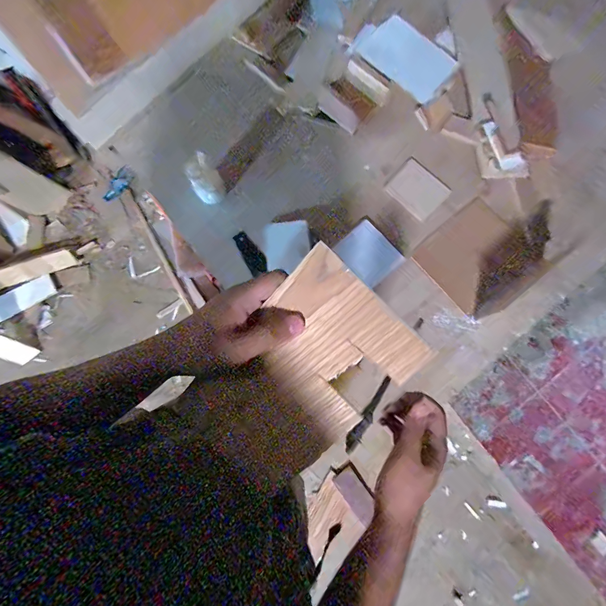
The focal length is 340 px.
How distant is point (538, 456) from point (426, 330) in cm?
87.9

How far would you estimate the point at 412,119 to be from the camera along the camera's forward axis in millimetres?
823

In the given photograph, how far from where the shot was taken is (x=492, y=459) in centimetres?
124.6

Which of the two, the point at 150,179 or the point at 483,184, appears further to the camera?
the point at 150,179

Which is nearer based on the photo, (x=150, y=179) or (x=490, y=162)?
(x=490, y=162)

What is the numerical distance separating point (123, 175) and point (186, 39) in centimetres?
89.7

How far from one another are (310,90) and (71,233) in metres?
1.251

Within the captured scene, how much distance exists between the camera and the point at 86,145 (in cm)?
152.2

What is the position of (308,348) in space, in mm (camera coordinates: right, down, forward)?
(4, 39, 289)

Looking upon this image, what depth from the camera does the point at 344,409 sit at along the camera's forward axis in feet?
0.940

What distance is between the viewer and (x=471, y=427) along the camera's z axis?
1255 millimetres

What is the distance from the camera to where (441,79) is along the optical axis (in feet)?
2.794

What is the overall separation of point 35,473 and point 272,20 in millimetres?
1010

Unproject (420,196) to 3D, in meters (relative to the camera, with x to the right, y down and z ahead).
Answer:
(0.281, -0.253, 0.800)

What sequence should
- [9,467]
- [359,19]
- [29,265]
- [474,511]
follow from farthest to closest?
[29,265] → [474,511] → [359,19] → [9,467]

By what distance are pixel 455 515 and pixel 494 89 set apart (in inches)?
56.57

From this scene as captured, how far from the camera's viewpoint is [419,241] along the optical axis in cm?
81.0

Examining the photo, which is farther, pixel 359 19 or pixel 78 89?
pixel 78 89

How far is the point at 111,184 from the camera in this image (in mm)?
1572

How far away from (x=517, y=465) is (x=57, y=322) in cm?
198.1

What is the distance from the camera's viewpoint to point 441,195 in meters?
0.788

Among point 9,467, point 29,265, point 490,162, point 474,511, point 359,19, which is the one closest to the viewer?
point 9,467

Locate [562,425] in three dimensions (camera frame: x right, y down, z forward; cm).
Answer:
(95.5, 45.2, 123.5)
